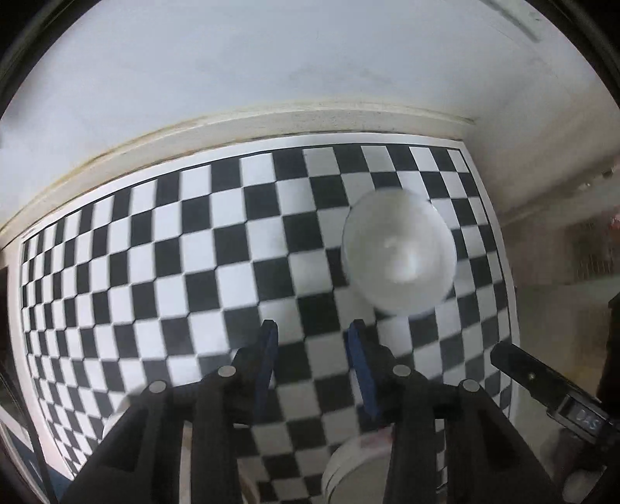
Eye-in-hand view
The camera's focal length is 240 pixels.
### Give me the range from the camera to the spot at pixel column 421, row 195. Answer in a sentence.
The scene depth at the spot at pixel column 421, row 195 is 29.6 centimeters.

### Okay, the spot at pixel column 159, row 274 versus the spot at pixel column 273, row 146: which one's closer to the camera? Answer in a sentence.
In the depth comparison of the spot at pixel column 159, row 274 and the spot at pixel column 273, row 146, the closer one is the spot at pixel column 159, row 274.

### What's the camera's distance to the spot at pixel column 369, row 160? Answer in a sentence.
The photo places the spot at pixel column 369, row 160 at a depth of 29.6 centimeters.

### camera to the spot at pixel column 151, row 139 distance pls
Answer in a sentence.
The spot at pixel column 151, row 139 is at a depth of 22.7 centimeters.

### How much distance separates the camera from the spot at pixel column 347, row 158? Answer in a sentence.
The z-distance from the camera to the spot at pixel column 347, row 158 is 29.3 centimeters.

